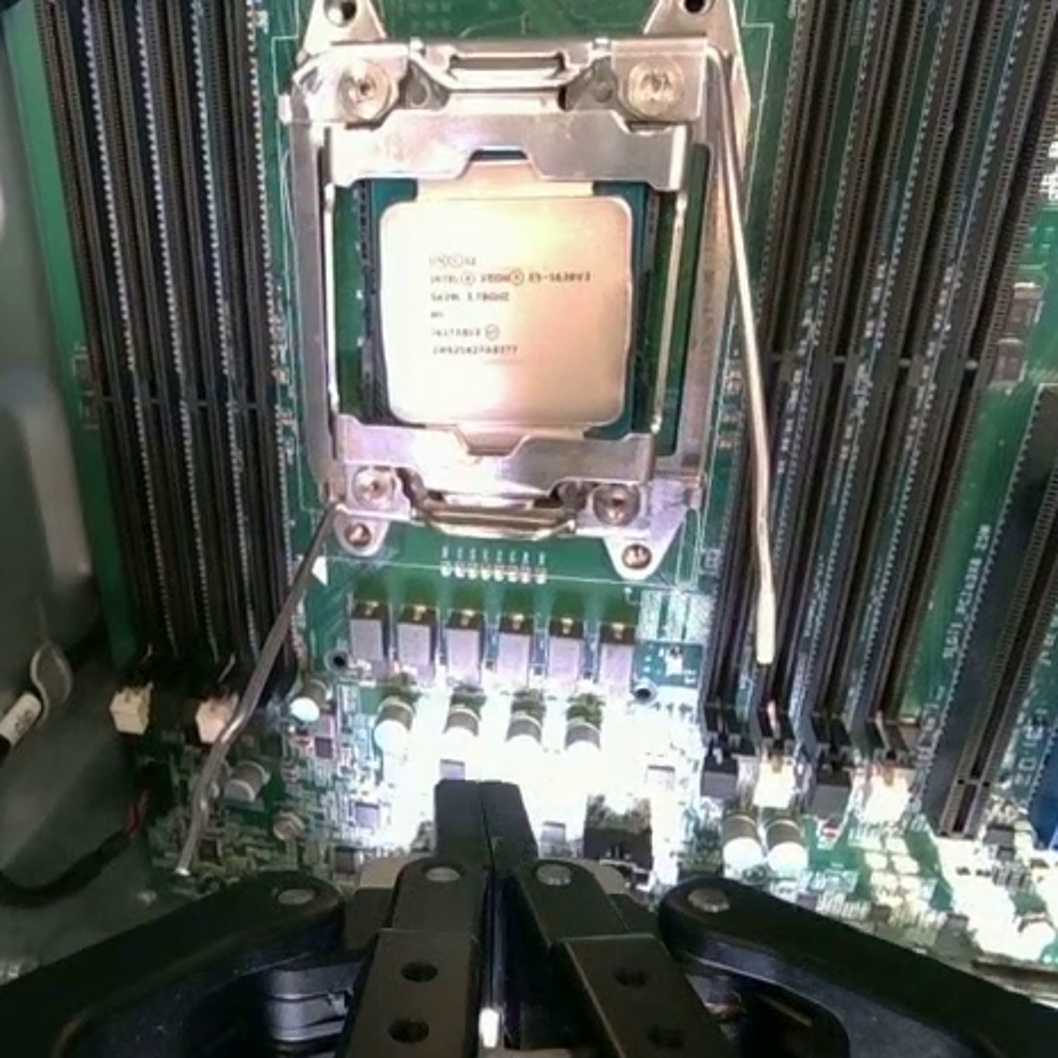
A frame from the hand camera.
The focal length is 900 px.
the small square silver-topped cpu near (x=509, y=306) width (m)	0.04
